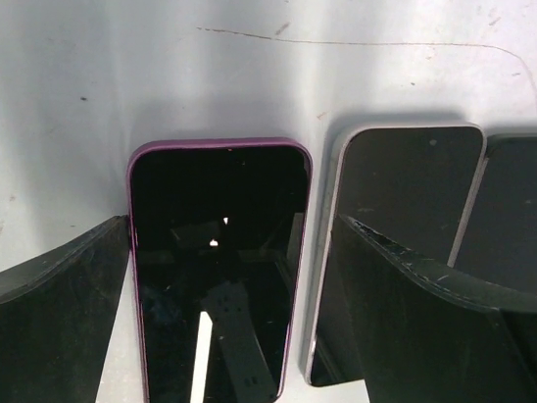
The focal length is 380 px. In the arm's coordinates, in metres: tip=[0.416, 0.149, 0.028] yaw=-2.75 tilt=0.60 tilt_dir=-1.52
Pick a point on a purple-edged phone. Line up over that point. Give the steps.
Purple-edged phone: at (215, 277)
Spot straight below the gripper: (227, 217)
Offset right in the image ≈ -0.005 m
Offset up in the image ≈ -0.028 m
Image right, in the arm's axes = (cos(yaw), sin(yaw)) = (cos(-2.75), sin(-2.75)) = (-0.924, -0.382)
Image up, in the arm's axes = (-sin(yaw), cos(yaw)) = (0.382, -0.924)
Move = offset right * image right + offset up * image up = -0.005 * (-0.924, -0.382) + (-0.028) * (0.382, -0.924) = (-0.006, 0.028) m
New position = tip + move = (0.416, 0.149) + (-0.006, 0.028) = (0.410, 0.177) m
Distance to move = sqrt((-0.006)^2 + 0.028^2) = 0.029 m
Lined up before the move (within 0.02 m)? 0.029 >= 0.02, so no
